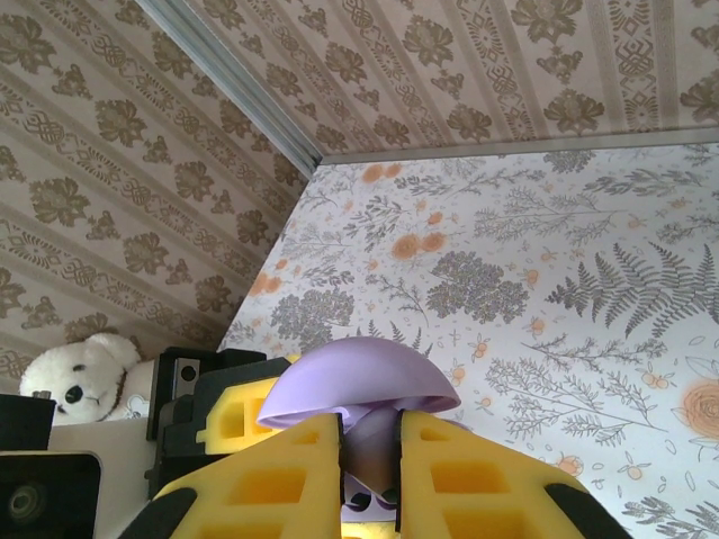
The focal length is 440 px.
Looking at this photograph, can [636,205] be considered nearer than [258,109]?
Yes

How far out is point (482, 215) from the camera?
55.4 centimetres

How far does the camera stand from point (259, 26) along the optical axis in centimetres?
63.1

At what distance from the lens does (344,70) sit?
2.097ft

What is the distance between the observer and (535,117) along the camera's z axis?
0.56 metres

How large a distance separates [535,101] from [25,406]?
57.2 centimetres

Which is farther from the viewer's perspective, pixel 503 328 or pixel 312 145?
pixel 312 145

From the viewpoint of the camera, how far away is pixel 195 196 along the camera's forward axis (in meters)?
0.73

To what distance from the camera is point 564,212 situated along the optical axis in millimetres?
492

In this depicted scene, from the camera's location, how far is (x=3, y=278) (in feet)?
1.82

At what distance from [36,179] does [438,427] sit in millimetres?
670

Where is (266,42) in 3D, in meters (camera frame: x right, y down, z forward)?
(-0.141, -0.342, 0.657)

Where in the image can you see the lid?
(360, 387)

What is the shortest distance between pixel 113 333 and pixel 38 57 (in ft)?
1.25

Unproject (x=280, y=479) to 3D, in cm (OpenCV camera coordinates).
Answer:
(-1.3, 3.4, 7.1)

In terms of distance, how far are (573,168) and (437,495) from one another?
535 mm

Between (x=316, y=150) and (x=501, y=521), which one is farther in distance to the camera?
(x=316, y=150)

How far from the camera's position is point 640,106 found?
1.580 feet
